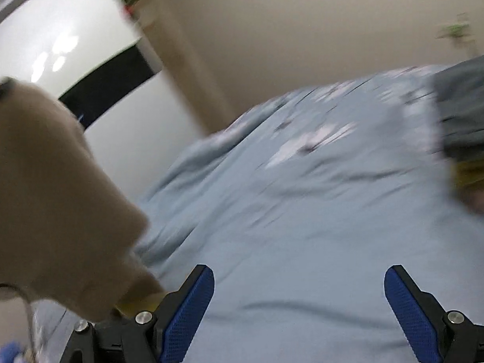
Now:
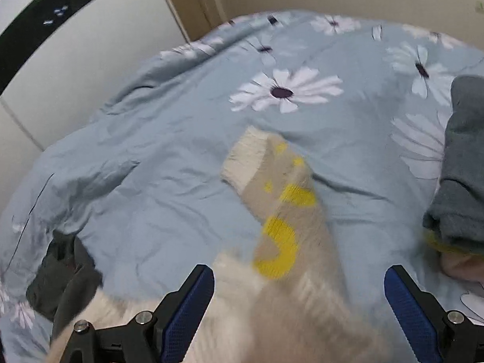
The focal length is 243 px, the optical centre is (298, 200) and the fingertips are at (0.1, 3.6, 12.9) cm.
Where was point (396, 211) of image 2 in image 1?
[425, 173]
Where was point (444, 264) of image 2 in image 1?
[478, 206]
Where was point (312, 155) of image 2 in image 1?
[350, 164]
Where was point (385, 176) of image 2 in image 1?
[407, 159]
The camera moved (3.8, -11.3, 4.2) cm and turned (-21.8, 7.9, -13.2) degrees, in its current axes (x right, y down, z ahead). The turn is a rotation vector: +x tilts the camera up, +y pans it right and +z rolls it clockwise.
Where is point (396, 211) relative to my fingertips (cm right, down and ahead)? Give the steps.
In image 1: (425, 173)
Lens distortion: significant, but it mostly cancels in the depth
With the camera's turn undone = (425, 173) rotated by (21.8, -7.9, 13.2) degrees = (408, 105)
Parallax in y = 105 - 211 = -106 px
Pixels from centre = 105 - 200 = -95 px
Depth = (focal length · move down - pixels from centre · move ahead) / parallax = (243 · (-11.3) - (-95) · 4.2) / (-106) = (-2745.9 - (-399)) / (-106) = -2346.9 / (-106) = 22.1 cm
Right of the camera ≈ 9.5 cm
Down from the camera ≈ 1.0 cm
From the fingertips = (right, down, depth) - fingertips = (9.5, 1.0, 22.1) - (0.1, 3.6, 12.9) = (9.4, -2.6, 9.2) cm
Between the fingers? no
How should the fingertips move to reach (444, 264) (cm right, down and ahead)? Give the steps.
In image 1: (478, 206)
Lens distortion: significant, but it mostly cancels in the depth
With the camera's turn undone = (478, 206) rotated by (21.8, -7.9, 13.2) degrees = (440, 151)
Parallax in y = 151 - 264 = -113 px
Pixels from centre = 151 - 200 = -49 px
Depth = (focal length · move down - pixels from centre · move ahead) / parallax = (243 · (-11.3) - (-49) · 4.2) / (-113) = (-2745.9 - (-205.8)) / (-113) = -2540.1 / (-113) = 22.5 cm
Right of the camera ≈ 16.0 cm
Down from the camera ≈ 7.1 cm
From the fingertips = (right, down, depth) - fingertips = (16.0, 7.1, 22.5) - (0.1, 3.6, 12.9) = (15.9, 3.5, 9.6) cm
Between the fingers? no
